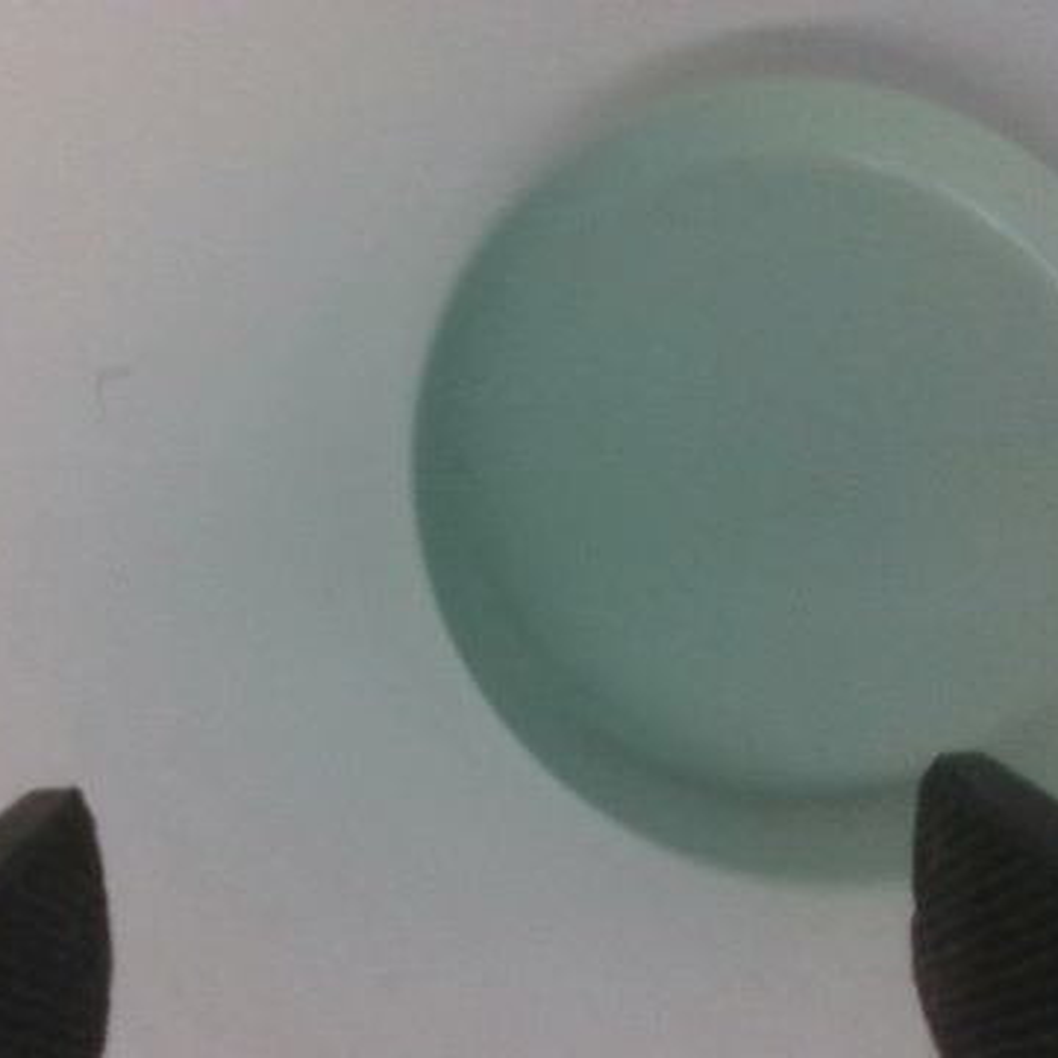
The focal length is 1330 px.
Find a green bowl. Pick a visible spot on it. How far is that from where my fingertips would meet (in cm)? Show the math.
Where the fingertips would meet: at (538, 855), depth: about 11.9 cm
Green bowl: at (818, 454), depth: about 32.7 cm
Forward = object depth - fingertip depth = 32.7 - 11.9 = 20.8 cm
Right of the fingertips: about 7.5 cm
Down from the fingertips: about -4.9 cm
Distance = sqrt(forward^2 + right^2 + down^2) = sqrt(20.8^2 + 7.5^2 + (-4.9)^2) = 22.6 cm
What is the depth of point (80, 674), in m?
0.316
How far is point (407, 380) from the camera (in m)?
0.329
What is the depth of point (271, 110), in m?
0.340
